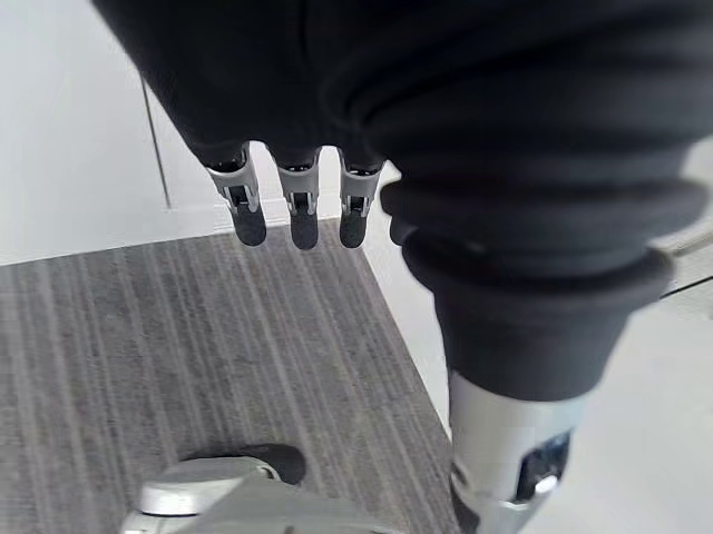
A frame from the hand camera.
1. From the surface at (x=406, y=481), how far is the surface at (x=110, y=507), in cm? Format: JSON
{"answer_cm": 41.3}
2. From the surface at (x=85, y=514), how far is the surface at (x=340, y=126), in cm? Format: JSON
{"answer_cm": 58.2}
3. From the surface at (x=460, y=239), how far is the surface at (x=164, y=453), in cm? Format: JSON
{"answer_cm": 55.8}
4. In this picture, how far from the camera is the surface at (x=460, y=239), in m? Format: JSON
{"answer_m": 0.063}
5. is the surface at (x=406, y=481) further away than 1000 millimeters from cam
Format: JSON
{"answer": false}
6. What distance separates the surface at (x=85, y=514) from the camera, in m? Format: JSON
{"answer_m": 0.414}
